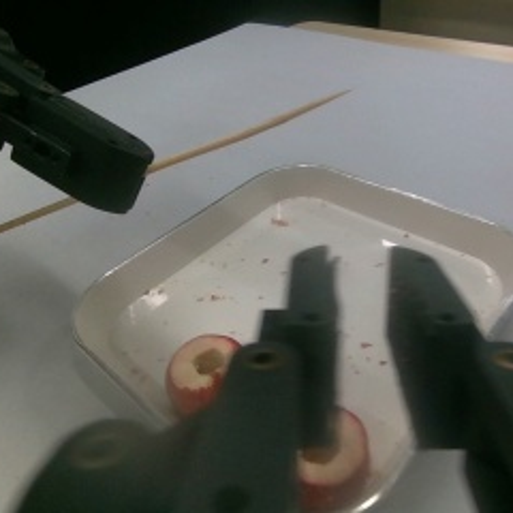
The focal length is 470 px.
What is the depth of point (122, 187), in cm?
14.9
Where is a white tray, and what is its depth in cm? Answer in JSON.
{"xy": [199, 283], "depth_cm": 21.9}
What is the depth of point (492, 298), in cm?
19.1
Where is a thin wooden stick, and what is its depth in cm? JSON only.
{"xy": [291, 114], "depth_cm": 35.8}
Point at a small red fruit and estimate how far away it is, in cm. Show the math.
Location: (199, 360)
Edge pixels: (177, 410), (214, 333)
Span in pixels = sqrt((214 - 177)^2 + (410 - 333)^2) = 85 px
True span: about 2.9 cm
Distance from the camera = focal length * true span / span in pixels = 470 * 2.9 / 85 = 16.0 cm
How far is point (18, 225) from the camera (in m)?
0.282
